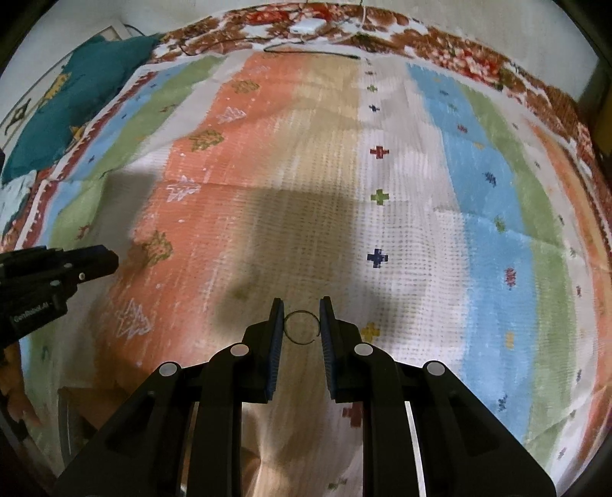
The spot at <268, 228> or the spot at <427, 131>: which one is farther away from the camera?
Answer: the spot at <427, 131>
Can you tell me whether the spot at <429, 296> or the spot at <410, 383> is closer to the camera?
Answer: the spot at <410, 383>
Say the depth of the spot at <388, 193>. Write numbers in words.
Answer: twenty centimetres
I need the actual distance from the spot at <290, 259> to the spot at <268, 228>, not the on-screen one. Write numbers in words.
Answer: three centimetres
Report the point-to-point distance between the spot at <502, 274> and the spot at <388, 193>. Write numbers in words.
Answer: fourteen centimetres
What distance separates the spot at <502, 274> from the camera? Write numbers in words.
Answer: sixteen centimetres
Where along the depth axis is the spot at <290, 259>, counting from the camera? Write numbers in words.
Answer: eighteen centimetres
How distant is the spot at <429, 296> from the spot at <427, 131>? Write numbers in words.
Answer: twenty centimetres
